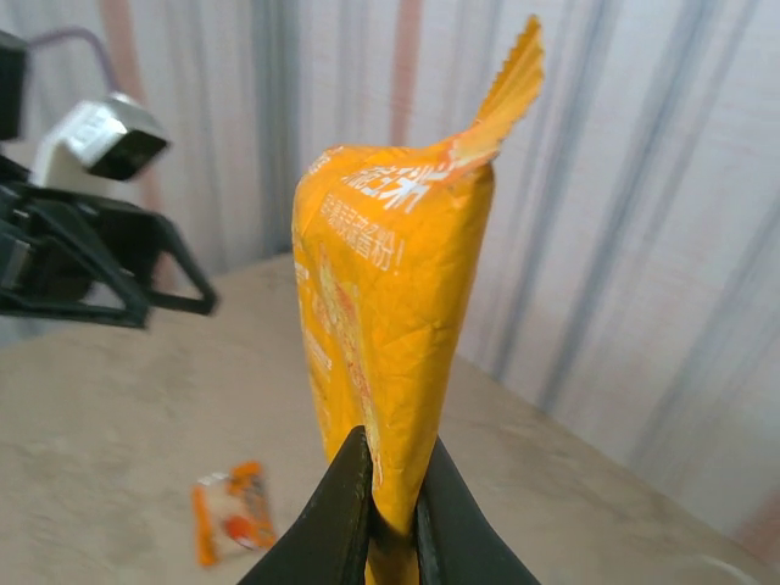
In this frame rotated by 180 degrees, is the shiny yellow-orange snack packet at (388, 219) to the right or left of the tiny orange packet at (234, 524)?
Left
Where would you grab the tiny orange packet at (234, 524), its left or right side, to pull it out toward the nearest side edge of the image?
Left
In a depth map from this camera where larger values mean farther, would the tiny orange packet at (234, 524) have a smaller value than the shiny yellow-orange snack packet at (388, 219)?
No
